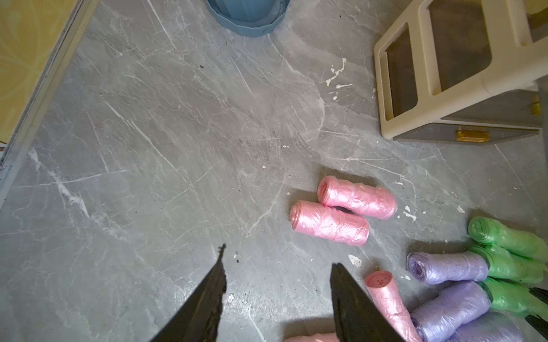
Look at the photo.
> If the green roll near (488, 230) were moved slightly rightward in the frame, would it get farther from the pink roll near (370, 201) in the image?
yes
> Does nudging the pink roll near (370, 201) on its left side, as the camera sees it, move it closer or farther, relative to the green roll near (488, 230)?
closer
